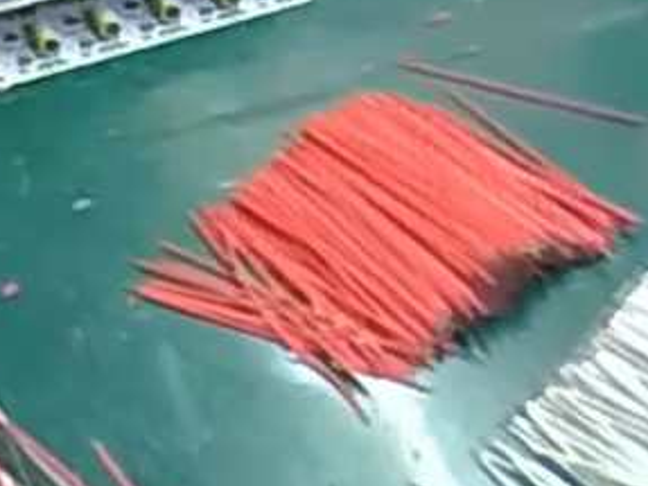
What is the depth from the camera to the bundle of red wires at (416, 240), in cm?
44.1
